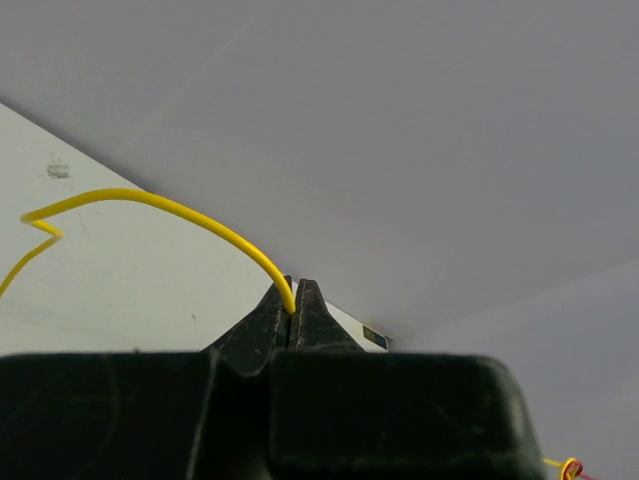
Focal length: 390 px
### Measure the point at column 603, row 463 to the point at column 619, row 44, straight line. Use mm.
about 685 mm

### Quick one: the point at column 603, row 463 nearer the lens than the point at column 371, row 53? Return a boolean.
false

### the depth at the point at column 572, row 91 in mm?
about 507 mm

